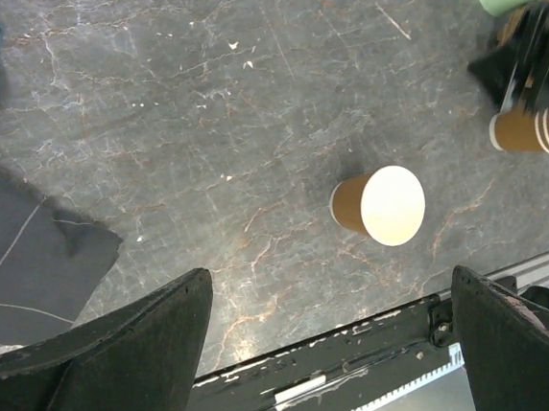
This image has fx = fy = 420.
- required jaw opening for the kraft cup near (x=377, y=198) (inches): 4.2
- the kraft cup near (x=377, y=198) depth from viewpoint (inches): 17.6
